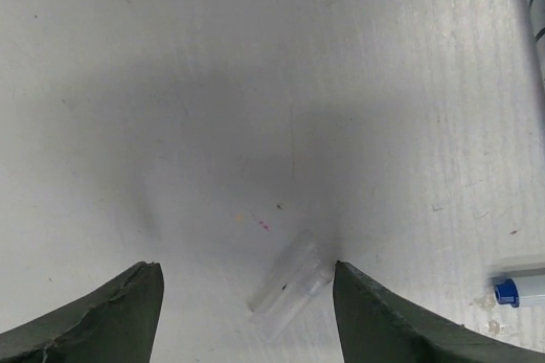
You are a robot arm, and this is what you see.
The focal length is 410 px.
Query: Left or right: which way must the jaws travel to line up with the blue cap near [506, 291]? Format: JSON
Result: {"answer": "right"}
